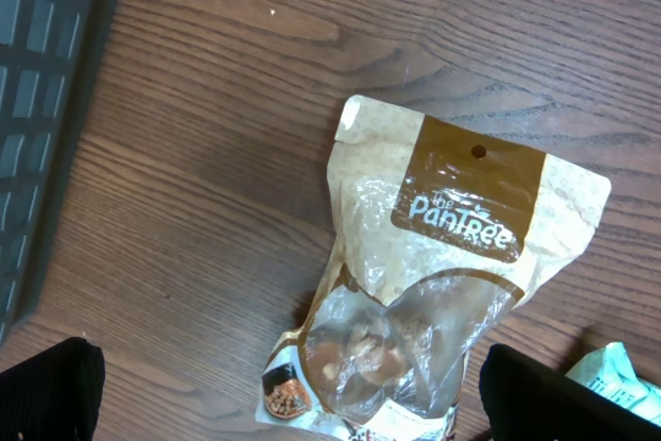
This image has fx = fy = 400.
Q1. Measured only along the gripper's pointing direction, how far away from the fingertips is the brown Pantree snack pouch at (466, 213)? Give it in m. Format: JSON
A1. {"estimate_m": 0.121}

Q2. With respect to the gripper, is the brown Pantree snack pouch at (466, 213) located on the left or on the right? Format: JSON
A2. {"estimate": "right"}

